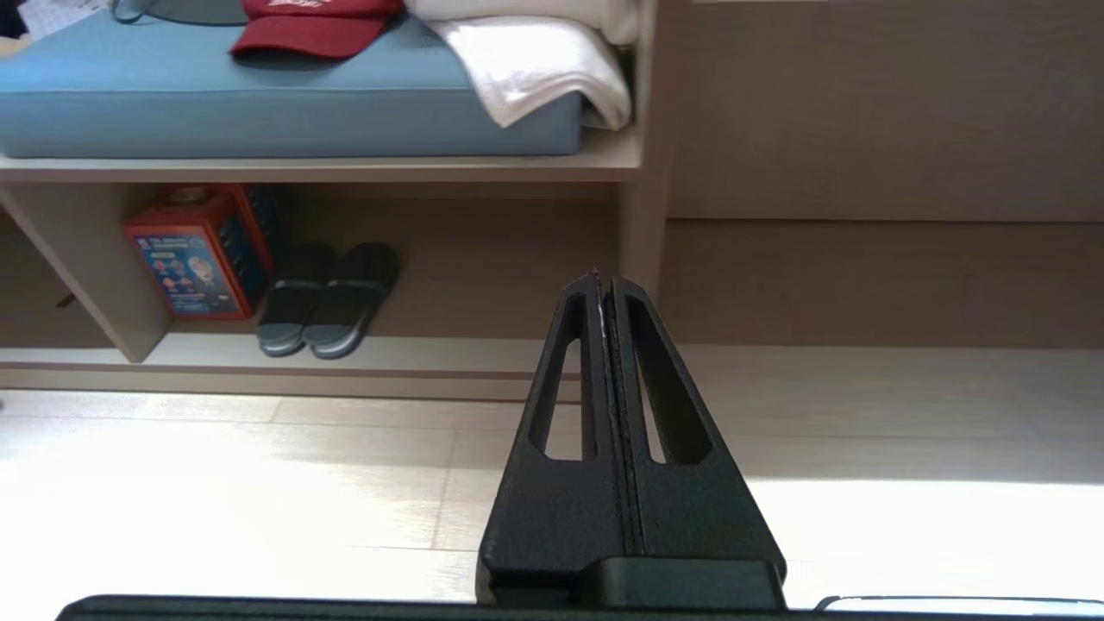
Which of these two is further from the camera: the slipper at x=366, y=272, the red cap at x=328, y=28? slipper
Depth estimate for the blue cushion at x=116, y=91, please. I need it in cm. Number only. 63.0
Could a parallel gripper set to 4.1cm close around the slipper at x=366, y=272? No.
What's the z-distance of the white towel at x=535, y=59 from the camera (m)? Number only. 0.604
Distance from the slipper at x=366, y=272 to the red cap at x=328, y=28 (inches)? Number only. 17.9
